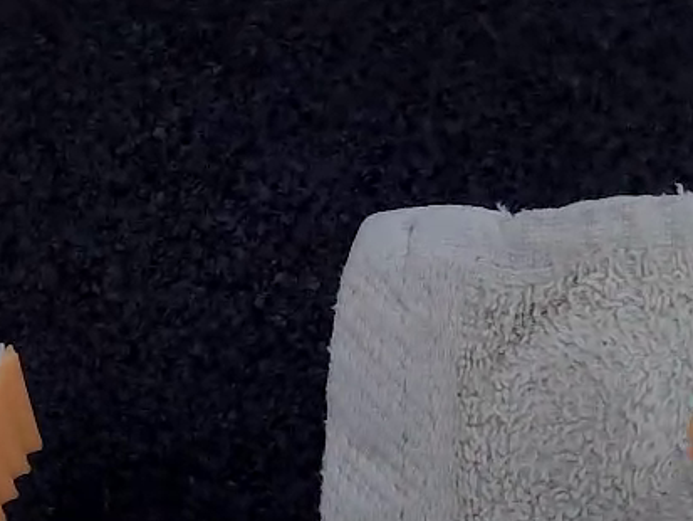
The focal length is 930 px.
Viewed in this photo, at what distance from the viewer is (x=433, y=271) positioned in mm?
132

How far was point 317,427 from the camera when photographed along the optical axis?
128mm

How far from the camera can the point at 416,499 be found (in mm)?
123

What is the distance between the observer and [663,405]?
12.6 centimetres

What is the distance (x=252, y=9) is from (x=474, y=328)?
0.063 meters

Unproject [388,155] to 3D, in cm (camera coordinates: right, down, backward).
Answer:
(0.6, -1.6, -13.9)

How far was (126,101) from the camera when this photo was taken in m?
0.142

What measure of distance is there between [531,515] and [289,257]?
5.1 centimetres

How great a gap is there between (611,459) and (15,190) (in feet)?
0.326

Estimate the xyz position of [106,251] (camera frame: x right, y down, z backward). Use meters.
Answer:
(-0.036, -0.001, -0.136)

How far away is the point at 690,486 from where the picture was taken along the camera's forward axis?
0.122 meters

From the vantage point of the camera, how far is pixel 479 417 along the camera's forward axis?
0.128 meters

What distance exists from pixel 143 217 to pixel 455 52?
55mm

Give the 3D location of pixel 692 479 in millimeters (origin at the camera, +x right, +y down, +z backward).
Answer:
(50, 32, -123)

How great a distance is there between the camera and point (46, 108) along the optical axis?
0.468 feet

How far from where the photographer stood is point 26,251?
0.136m

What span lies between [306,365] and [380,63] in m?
0.049

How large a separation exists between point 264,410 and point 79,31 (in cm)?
7.1
